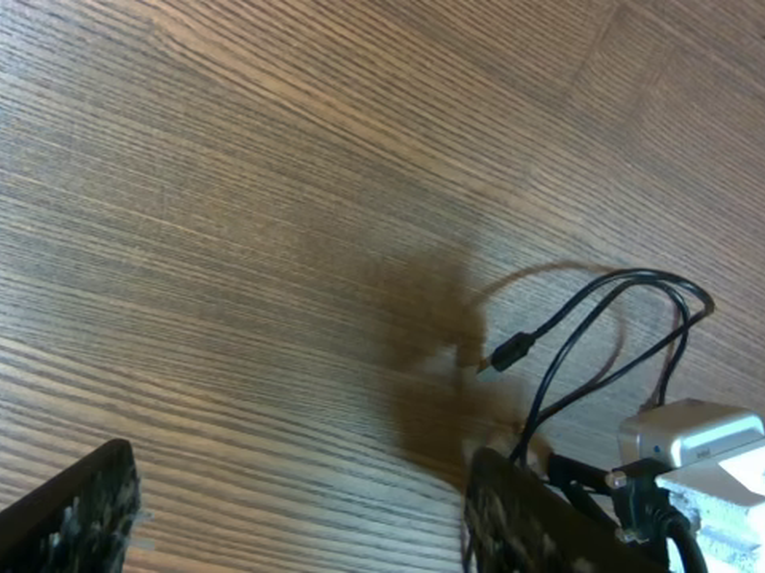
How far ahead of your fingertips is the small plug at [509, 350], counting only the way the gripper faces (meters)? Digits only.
0.146
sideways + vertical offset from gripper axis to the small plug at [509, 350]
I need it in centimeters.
10.0 right; 6.9 down
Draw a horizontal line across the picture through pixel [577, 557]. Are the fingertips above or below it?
above
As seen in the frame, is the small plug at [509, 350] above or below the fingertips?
above
